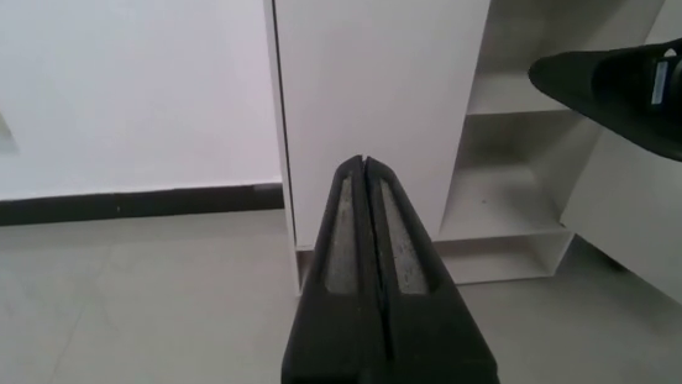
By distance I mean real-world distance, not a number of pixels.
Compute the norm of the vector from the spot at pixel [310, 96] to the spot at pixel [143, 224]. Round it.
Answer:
I get 51 cm.
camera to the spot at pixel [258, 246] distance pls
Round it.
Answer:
It's roughly 75 cm from the lens.
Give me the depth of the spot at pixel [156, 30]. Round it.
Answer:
I'd estimate 60 cm.
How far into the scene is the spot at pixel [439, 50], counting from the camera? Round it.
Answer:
About 44 cm from the camera.
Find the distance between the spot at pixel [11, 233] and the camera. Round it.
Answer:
Roughly 75 cm from the viewpoint.
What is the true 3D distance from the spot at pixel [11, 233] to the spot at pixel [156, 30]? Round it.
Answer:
Approximately 50 cm.
